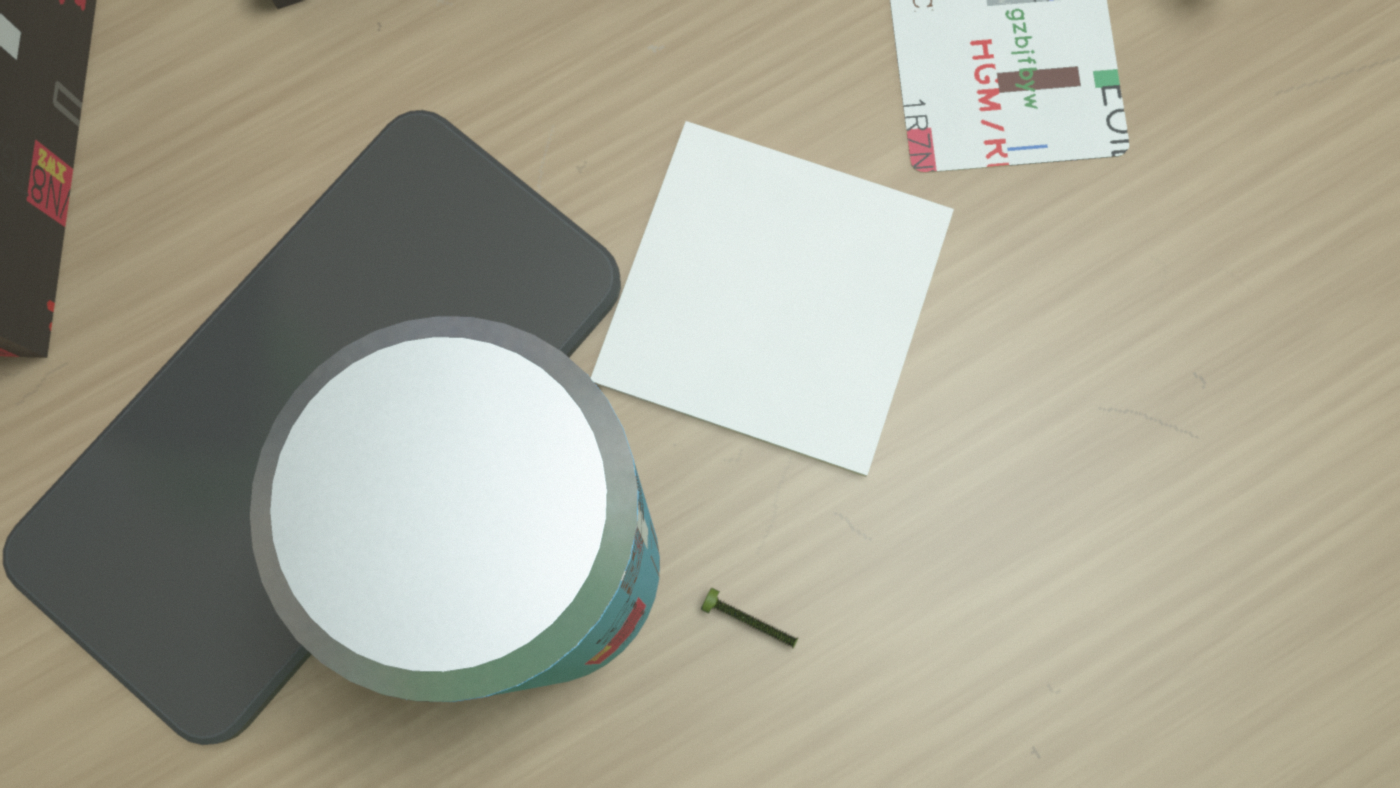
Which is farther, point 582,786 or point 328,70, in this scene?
point 328,70

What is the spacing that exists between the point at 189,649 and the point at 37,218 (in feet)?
0.347

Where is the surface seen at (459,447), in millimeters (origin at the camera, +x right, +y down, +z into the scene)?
(-32, 7, 184)

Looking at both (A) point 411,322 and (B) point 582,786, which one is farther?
(B) point 582,786

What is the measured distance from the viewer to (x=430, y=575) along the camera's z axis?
180 mm

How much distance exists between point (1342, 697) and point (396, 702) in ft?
0.705

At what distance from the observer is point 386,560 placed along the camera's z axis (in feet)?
0.592

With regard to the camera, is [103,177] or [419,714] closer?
[419,714]

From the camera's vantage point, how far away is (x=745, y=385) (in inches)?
12.56

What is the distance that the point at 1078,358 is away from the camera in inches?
12.75

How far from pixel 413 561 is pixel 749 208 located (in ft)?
0.554

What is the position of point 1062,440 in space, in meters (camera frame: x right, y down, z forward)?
(0.085, 0.011, 0.320)

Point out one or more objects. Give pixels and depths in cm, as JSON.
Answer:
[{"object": "bolt", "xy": [746, 618], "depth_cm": 30.7}, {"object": "tile", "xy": [773, 298], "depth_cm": 32.3}]

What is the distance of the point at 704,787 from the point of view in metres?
0.304

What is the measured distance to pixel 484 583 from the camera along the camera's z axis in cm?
18.0

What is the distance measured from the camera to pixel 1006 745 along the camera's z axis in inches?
12.07

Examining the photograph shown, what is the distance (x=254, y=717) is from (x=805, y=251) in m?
0.165

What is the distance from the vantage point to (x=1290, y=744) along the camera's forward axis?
307 mm
